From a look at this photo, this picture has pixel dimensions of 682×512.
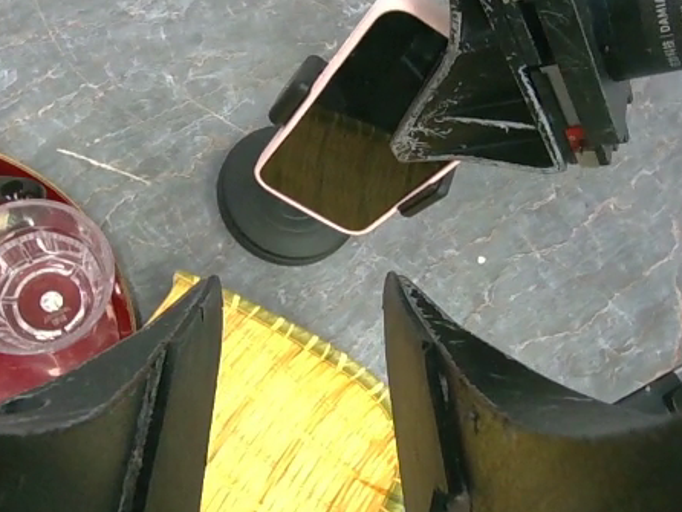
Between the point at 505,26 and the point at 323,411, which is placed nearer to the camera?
the point at 505,26

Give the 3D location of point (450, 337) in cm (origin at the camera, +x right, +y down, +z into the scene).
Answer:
(1.9, 1.4, 10.5)

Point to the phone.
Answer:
(347, 145)

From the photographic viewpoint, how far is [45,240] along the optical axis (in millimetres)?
360

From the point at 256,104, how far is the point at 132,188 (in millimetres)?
122

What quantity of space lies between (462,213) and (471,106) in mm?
289

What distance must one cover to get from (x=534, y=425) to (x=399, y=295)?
0.068 meters

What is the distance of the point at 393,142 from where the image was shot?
27.0 centimetres

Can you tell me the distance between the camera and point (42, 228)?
34.7 cm

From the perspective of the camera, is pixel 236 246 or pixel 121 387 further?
pixel 236 246

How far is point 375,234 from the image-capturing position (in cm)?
48.5

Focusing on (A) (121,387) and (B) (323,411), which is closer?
(A) (121,387)

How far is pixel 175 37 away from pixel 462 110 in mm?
318

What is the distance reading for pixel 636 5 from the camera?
174 mm

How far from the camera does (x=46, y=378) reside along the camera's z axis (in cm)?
37.8

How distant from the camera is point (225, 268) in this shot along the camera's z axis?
0.439 metres

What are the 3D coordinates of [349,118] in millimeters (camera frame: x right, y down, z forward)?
(4, -63, 274)

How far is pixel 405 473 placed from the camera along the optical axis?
120 mm

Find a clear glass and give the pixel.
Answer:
[28, 277]
